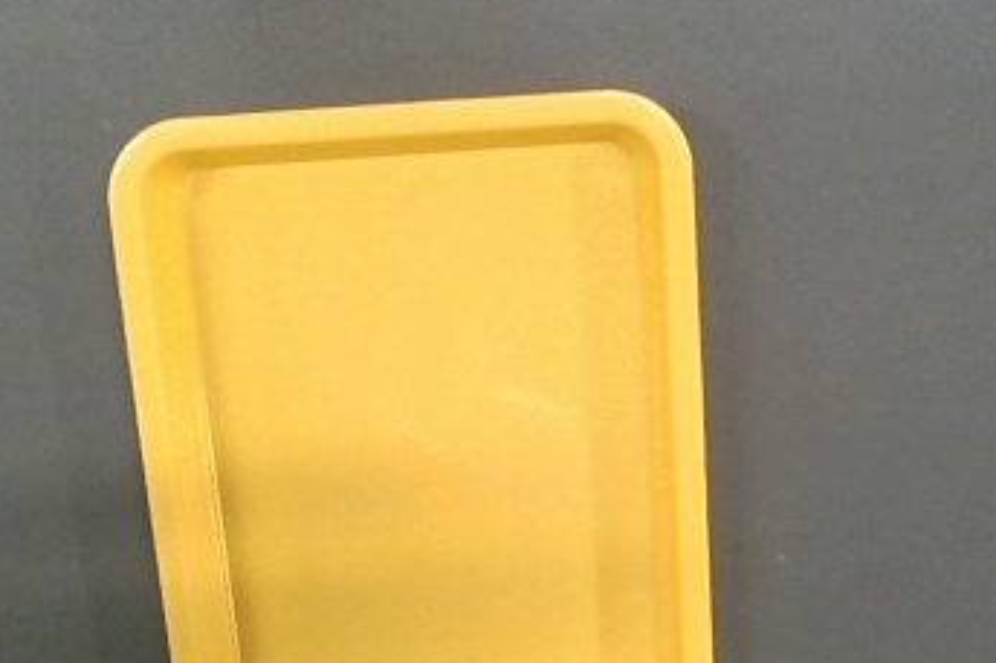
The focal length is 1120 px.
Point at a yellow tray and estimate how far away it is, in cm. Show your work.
Pixel: (415, 157)
Edge pixels: (144, 460), (705, 426)
Span in pixels = √((705 − 144)² + (460 − 426)²) = 562 px
Physical span ≈ 26.5 cm
Distance from the camera = focal length × physical span / span in pixels = 1120 × 26.5 / 562 = 52.8 cm
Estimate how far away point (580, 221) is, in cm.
53.4
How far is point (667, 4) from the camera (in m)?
0.52
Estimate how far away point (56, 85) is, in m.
0.53
